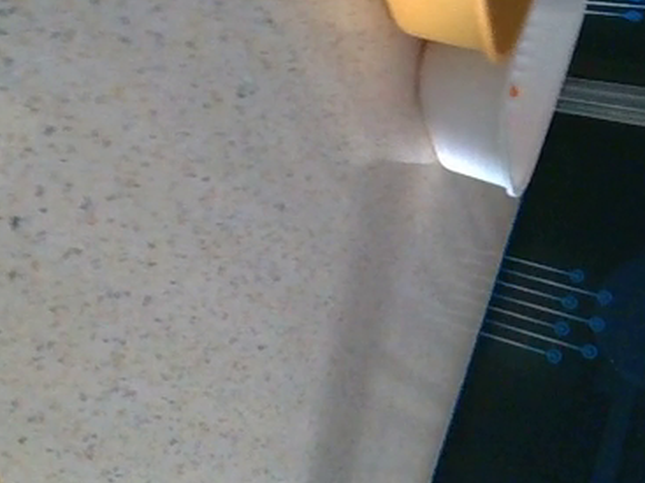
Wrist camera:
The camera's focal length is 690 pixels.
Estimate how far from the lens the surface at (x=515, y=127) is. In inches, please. Roughly 22.1 inches.
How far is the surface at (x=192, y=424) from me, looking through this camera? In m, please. I'd say 0.315 meters.
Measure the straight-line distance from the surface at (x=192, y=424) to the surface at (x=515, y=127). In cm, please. I'd say 37.4 centimeters.
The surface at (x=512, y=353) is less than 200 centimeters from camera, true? Yes.
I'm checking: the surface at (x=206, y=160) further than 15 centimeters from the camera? Yes.
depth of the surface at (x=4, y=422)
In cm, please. Roughly 21.4 centimeters.
